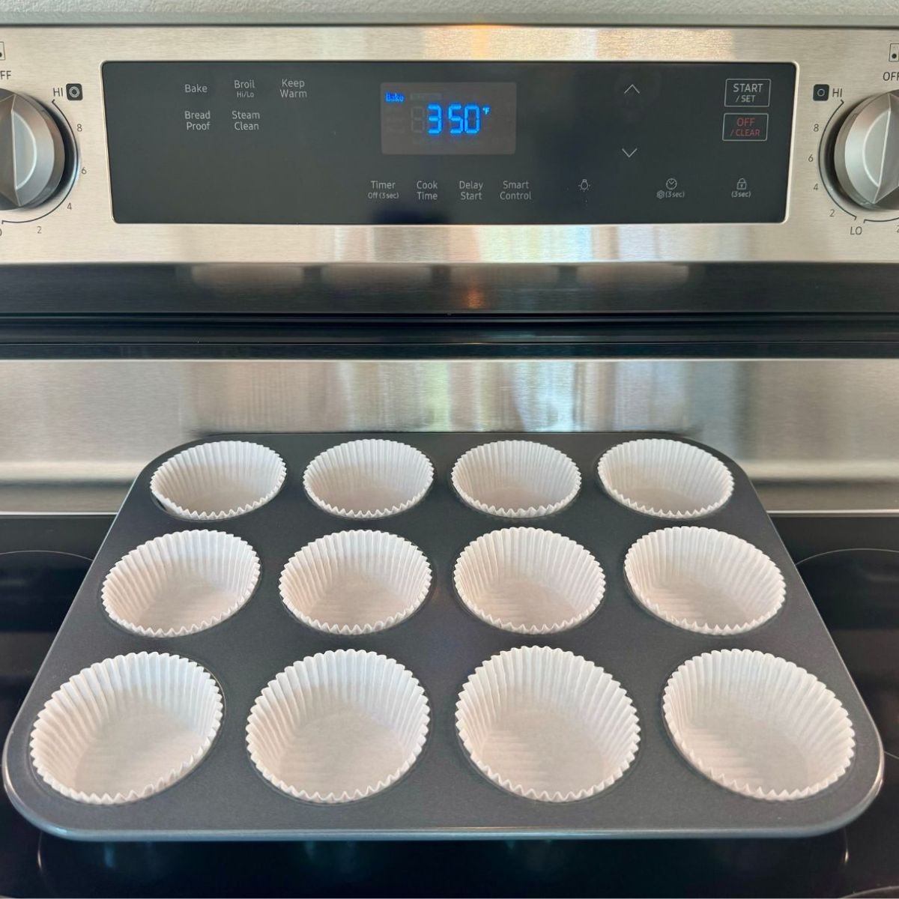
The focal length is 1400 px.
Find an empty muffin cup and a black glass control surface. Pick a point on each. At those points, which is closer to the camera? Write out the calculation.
Empty muffin cup: at (126, 728), depth ~ 57.3 cm
Black glass control surface: at (449, 143), depth ~ 63.3 cm
Depths: 57.3 < 63.3
Closer: empty muffin cup
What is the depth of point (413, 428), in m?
0.708
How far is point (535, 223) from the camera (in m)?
0.644
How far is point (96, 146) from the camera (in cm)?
63.2
